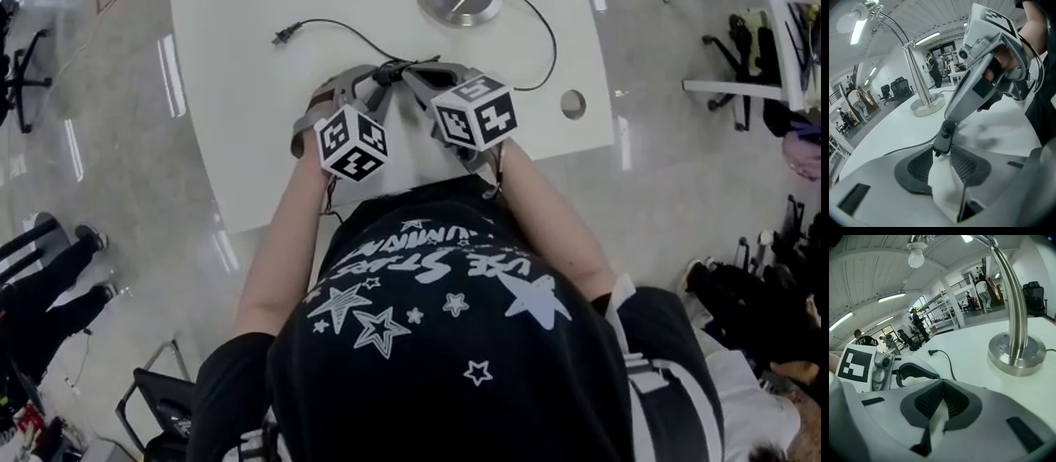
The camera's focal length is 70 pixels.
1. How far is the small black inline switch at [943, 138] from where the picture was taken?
0.097 m
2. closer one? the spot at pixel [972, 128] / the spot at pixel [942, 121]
the spot at pixel [972, 128]
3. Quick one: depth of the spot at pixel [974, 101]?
0.075 m
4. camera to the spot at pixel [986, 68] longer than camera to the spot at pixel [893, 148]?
nope
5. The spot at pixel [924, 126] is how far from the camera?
0.187 m
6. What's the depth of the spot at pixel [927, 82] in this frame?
3.689 m
